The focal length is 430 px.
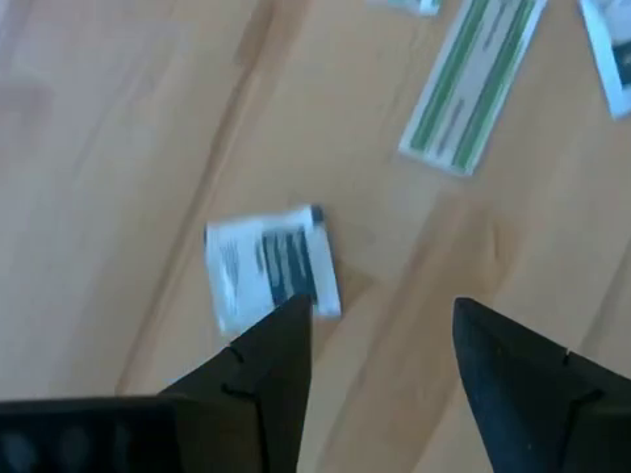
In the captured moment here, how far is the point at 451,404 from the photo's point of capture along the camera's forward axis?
188 millimetres

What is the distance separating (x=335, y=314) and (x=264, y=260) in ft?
0.133

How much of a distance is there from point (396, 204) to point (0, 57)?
19.8 cm

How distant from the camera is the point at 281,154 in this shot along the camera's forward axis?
0.643ft

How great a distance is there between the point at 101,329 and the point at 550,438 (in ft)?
0.652

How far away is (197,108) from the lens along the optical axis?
20.0 centimetres

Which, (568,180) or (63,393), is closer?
(568,180)

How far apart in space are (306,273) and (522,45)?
0.141 m

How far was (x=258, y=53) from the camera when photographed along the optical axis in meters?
0.197

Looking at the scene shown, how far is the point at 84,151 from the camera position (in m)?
0.207

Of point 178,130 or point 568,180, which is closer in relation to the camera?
point 568,180

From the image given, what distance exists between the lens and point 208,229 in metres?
0.200

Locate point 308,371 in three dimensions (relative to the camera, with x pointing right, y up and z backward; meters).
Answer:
(-0.001, -0.031, -0.097)

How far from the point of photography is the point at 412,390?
0.190 m

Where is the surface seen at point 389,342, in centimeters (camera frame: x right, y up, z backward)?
(3.4, -4.8, -19.1)

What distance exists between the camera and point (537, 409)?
66 millimetres

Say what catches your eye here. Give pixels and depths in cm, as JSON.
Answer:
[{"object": "strip", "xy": [469, 79], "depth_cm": 18.5}]

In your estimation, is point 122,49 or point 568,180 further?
point 122,49
